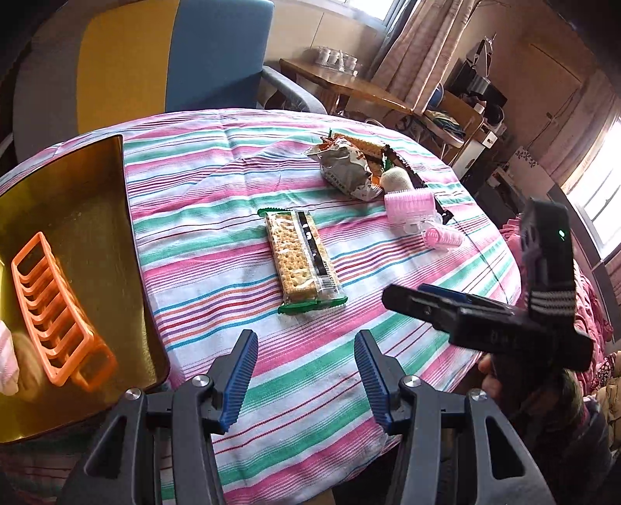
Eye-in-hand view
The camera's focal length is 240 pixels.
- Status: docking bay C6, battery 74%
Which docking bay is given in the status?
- Bay C6
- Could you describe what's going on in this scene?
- A round table covered with a colourful cloth holds a packet of crackers, some wrappers and pink rolls, and a gold-coloured tray with an orange plastic rack. Black gripper jaws reach in from the bottom, and a hand with another black device is at the right. Behind the table are a chair, a small wooden table, curtains and a bright window.
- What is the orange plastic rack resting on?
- The orange rack is on the gold-coloured tray.
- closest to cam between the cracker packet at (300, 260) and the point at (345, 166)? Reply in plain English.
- The cracker packet at (300, 260) and the point at (345, 166) differ in depth, and the closer of them is the cracker packet.
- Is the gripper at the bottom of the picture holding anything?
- No, its jaws are open and there is nothing between them.
